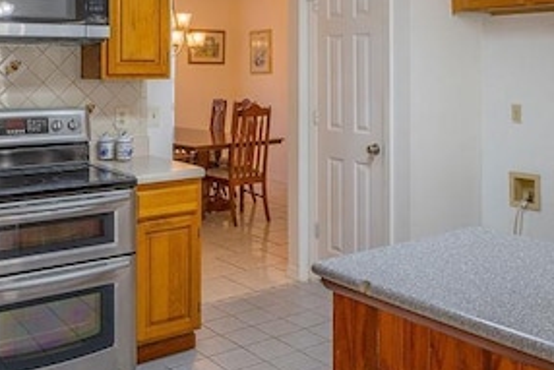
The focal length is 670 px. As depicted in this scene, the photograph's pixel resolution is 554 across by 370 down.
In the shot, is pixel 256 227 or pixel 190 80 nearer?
pixel 256 227

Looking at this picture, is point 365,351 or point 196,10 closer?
point 365,351

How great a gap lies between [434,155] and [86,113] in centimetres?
210

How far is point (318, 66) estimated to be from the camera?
14.7 feet

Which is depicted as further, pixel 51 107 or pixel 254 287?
pixel 254 287

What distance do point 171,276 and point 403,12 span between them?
2.03 metres

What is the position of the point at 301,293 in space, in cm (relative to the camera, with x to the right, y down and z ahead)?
(13, 68, 442)

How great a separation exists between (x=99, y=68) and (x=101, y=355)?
1.37 metres

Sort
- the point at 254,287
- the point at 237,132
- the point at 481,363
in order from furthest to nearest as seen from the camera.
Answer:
the point at 237,132 > the point at 254,287 > the point at 481,363

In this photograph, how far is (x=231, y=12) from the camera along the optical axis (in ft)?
28.4

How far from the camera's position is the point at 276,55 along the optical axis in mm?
8097

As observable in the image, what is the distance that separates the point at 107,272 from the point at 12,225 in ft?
1.63

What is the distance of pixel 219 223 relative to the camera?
6326mm

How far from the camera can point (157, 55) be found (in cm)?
336

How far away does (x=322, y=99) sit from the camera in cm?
448

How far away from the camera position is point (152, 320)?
323 cm

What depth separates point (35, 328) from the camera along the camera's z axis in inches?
108

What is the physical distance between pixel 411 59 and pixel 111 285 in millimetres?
2176

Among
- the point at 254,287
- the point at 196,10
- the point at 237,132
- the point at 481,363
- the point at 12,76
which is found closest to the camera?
the point at 481,363

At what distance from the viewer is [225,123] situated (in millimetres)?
7504

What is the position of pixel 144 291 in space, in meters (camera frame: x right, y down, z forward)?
(-0.64, 0.51, 3.19)

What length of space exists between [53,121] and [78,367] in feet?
3.96

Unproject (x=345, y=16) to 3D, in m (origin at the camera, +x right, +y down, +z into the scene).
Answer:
(0.42, -1.08, 4.28)
